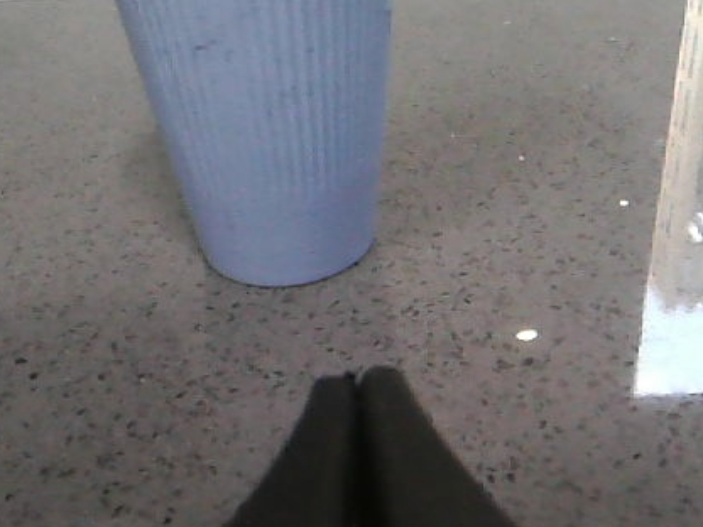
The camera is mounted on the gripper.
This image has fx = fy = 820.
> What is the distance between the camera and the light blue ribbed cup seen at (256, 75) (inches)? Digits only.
7.9
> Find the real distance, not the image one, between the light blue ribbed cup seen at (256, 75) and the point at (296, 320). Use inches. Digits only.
2.8
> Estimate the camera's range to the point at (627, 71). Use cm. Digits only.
37.3
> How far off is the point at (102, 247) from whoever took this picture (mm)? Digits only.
276
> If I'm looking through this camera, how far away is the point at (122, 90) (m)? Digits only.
0.398
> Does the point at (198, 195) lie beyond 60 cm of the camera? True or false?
false
